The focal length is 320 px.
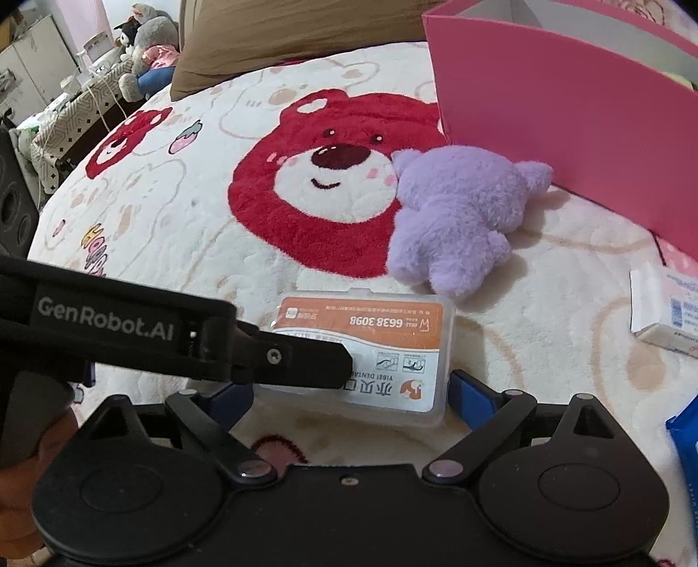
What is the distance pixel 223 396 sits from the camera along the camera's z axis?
0.10 m

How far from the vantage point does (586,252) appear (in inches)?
5.99

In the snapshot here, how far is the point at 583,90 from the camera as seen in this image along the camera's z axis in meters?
0.11

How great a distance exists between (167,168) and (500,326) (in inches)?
16.45

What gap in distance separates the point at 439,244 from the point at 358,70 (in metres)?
0.31

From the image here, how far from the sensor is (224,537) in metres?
0.04

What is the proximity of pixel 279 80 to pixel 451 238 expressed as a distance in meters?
0.40

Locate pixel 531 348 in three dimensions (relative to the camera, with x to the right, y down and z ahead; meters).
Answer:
(0.088, 0.023, 0.138)

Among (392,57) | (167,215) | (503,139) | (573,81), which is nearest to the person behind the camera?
(573,81)

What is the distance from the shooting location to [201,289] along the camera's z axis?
0.21 meters

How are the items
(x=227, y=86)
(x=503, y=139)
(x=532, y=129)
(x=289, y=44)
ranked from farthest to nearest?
(x=227, y=86) → (x=289, y=44) → (x=503, y=139) → (x=532, y=129)

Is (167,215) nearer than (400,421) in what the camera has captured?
No

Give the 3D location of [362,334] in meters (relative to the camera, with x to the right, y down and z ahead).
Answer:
(0.006, 0.013, 0.128)

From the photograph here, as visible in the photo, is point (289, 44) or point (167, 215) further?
point (289, 44)

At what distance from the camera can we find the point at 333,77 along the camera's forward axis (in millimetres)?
336

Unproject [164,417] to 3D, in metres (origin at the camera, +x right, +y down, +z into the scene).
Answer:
(-0.052, 0.033, 0.077)

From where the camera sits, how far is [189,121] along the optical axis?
16.73 inches

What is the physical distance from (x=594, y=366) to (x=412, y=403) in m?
0.10

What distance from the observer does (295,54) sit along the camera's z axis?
39.1 cm

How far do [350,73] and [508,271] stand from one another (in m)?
0.32

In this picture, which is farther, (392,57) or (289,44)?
(289,44)

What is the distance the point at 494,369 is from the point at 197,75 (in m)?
0.68

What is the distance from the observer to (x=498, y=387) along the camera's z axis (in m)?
0.14
